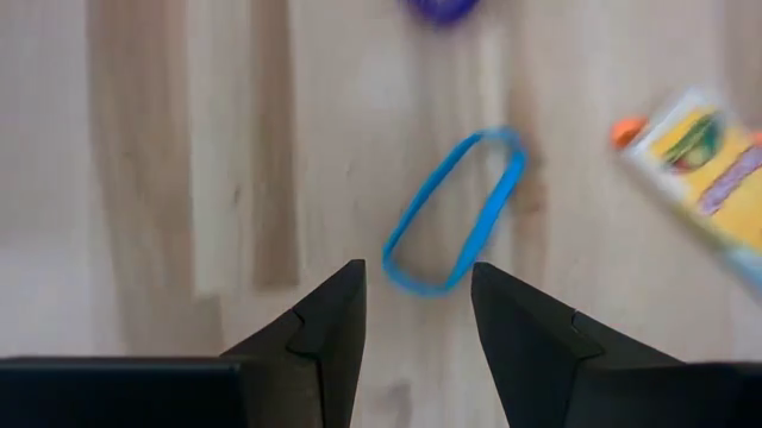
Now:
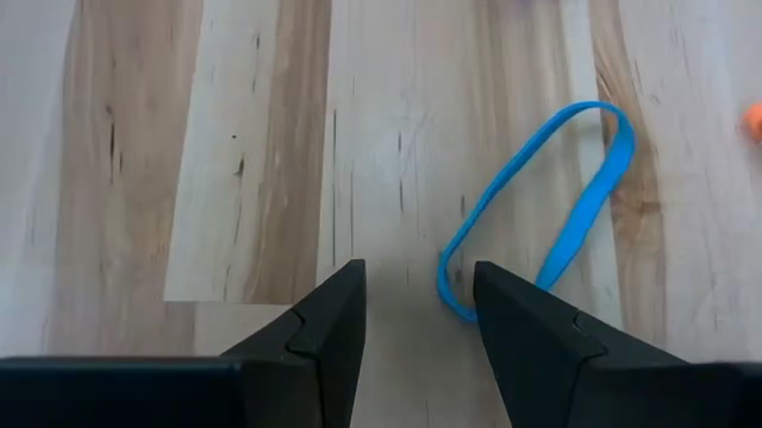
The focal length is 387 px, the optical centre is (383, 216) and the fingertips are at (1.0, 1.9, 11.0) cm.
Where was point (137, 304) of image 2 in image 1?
[175, 297]
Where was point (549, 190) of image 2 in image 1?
[464, 193]
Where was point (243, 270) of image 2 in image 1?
[249, 268]
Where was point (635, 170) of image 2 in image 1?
[527, 179]
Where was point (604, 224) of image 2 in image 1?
[503, 221]
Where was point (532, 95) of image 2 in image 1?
[451, 118]
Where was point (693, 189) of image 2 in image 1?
[570, 192]
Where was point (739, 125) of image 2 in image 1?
[608, 138]
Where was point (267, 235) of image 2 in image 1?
[263, 242]
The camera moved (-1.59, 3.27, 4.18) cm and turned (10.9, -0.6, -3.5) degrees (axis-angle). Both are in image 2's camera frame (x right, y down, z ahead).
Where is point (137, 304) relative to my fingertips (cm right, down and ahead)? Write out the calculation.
Match in image 1: (175, 297)
Lens distortion: small
Without the rotation = (175, 297) rotated by (-10.9, 0.6, 3.5) degrees = (161, 363)
Shift in y = 363 - 304 = 59 px
Pixels from centre = 363 - 216 = 147 px
Depth = (focal length * move down - pixels from centre * move ahead) / shift = (387 * 3.27 - 147 * 4.18) / 59 = (1265.49 - 614.46) / 59 = 651.03 / 59 = 11.0 cm
Right of the camera ≈ -7.1 cm
Down from the camera ≈ 2.6 cm
From the fingertips = (right, down, depth) - fingertips = (-7.1, 2.6, 11.0) - (1.0, 1.9, 11.0) = (-8.1, 0.7, 0.0) cm
Is that point where the fingertips would close? no
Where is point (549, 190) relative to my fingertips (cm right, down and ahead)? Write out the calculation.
Match in image 1: (464, 193)
Lens distortion: small
Without the rotation = (464, 193) rotated by (-10.9, 0.6, 3.5) degrees = (468, 272)
Shift in y = 272 - 190 = 82 px
Pixels from centre = 272 - 216 = 56 px
Depth = (focal length * move down - pixels from centre * move ahead) / shift = (387 * 3.27 - 56 * 4.18) / 82 = (1265.49 - 234.08) / 82 = 1031.41 / 82 = 12.6 cm
Right of the camera = (x - centre x) * depth / focal length = (549 - 383) * 12.6 / 387 = 5.4 cm
Down from the camera = (y - centre y) * depth / focal length = (190 - 216) * 12.6 / 387 = -0.8 cm
From the fingertips = (right, down, depth) - fingertips = (5.4, -0.8, 12.6) - (1.0, 1.9, 11.0) = (4.4, -2.7, 1.6) cm
Is that point where the fingertips would close? no
